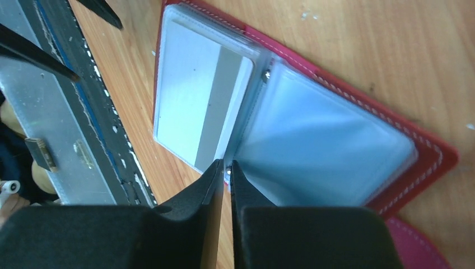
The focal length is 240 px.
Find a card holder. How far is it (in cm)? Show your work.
Position in the image: (252, 107)
Opposite edges: (156, 59), (403, 204)
Span in pixels = sqrt((403 - 156)^2 + (204 - 59)^2) = 286 px
True span ≈ 14.5 cm
Distance = focal length * true span / span in pixels = 240 * 14.5 / 286 = 12.2 cm
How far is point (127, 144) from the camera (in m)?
0.261
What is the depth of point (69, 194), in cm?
54.7
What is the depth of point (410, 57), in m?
0.086
